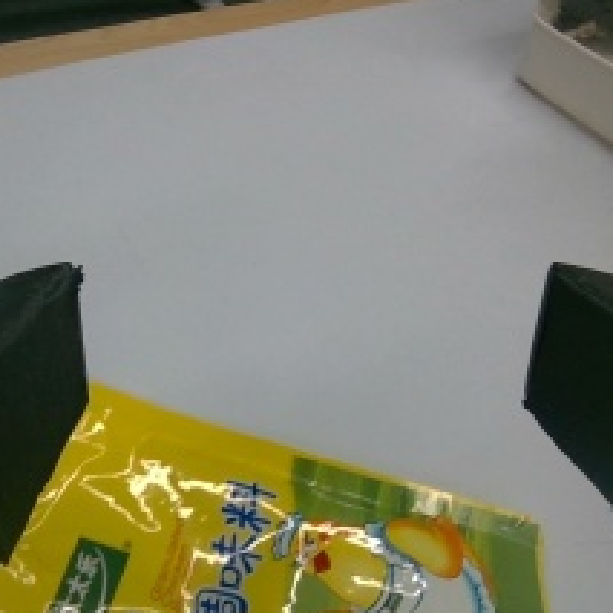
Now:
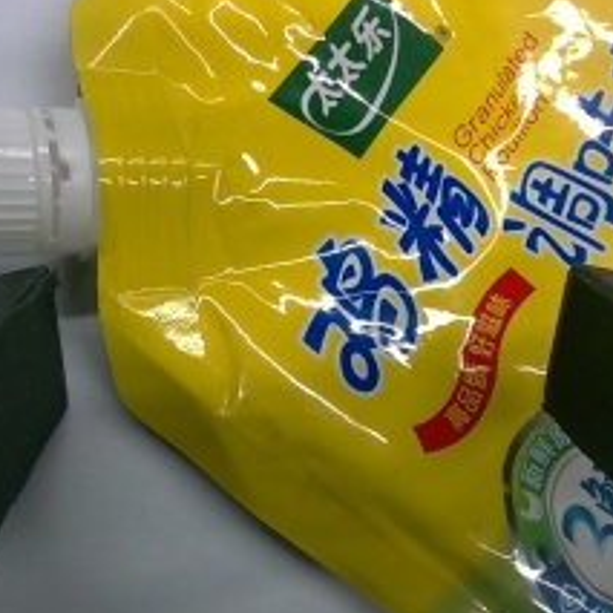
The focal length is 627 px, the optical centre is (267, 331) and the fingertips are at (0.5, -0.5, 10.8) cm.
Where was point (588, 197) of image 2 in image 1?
[229, 601]
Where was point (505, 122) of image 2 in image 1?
[178, 574]
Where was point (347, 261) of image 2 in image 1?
out of view
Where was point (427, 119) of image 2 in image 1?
[132, 595]
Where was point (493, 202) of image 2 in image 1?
out of view
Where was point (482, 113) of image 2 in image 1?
[163, 576]
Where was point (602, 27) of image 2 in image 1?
[213, 500]
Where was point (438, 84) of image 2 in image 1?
[134, 573]
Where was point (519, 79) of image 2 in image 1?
[180, 546]
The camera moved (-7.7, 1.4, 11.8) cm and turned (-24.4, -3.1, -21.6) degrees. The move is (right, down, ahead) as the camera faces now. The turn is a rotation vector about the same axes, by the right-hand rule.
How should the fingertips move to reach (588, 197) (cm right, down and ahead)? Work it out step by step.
In image 1: (229, 601)
Lens distortion: small
Without the rotation = (229, 601) rotated by (24.4, 3.1, 21.6) degrees = (223, 301)
Disparity in x = 223 - 588 = -365 px
Pixels from centre = 223 - 267 = -44 px
Depth = (focal length × move right - pixels from centre × move ahead) / disparity = (627 × (-7.7) - (-44) × 11.8) / (-365) = (-4827.9 - (-519.2)) / (-365) = -4308.7 / (-365) = 11.8 cm
Right of the camera = (x - centre x) × depth / focal length = (588 - 267) × 11.8 / 627 = 6.0 cm
Down from the camera = (y - centre y) × depth / focal length = (197 - 331) × 11.8 / 627 = -2.5 cm
From the fingertips = (right, down, depth) - fingertips = (6.0, -2.5, 11.8) - (0.5, -0.5, 10.8) = (5.5, -2.0, 1.0) cm
Between the fingers? no
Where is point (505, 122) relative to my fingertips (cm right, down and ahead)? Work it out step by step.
In image 1: (178, 574)
Lens distortion: small
Without the rotation = (178, 574) rotated by (24.4, 3.1, 21.6) degrees = (187, 261)
Disparity in x = 187 - 505 = -318 px
Pixels from centre = 187 - 267 = -80 px
Depth = (focal length × move right - pixels from centre × move ahead) / disparity = (627 × (-7.7) - (-80) × 11.8) / (-318) = (-4827.9 - (-944)) / (-318) = -3883.9 / (-318) = 12.2 cm
Right of the camera = (x - centre x) × depth / focal length = (505 - 267) × 12.2 / 627 = 4.6 cm
Down from the camera = (y - centre y) × depth / focal length = (122 - 331) × 12.2 / 627 = -4.1 cm
From the fingertips = (right, down, depth) - fingertips = (4.6, -4.1, 12.2) - (0.5, -0.5, 10.8) = (4.1, -3.6, 1.4) cm
Between the fingers? no
